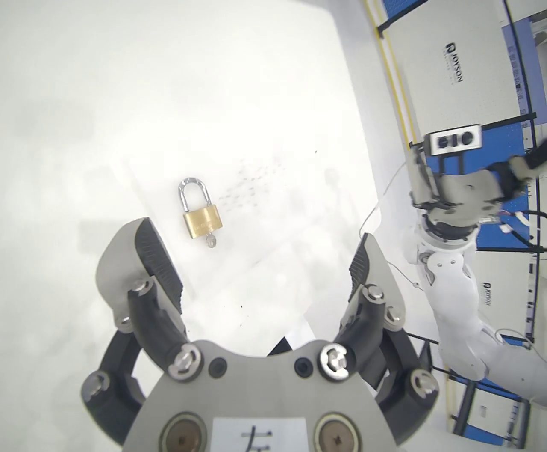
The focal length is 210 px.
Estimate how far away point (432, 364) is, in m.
1.641
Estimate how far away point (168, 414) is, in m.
0.049
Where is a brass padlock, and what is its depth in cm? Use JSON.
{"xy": [202, 221], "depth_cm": 26.5}
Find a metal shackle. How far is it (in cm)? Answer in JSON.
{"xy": [186, 181], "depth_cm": 26.2}
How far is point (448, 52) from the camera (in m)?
1.811
